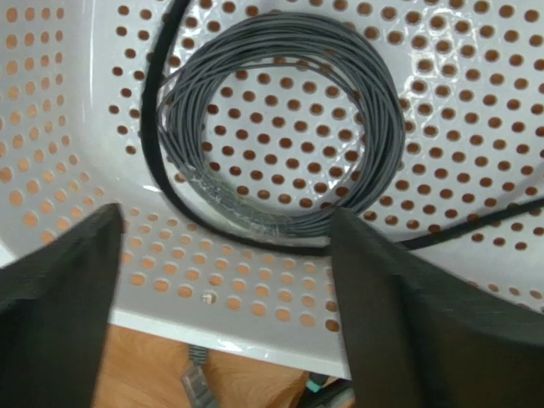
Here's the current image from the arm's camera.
How far to the side of the end effector does the grey plug located at (202, 387) lie? Use a full sentence.

To line the gripper up with the grey plug located at (202, 387), it needs to move 0.6 in to the left.

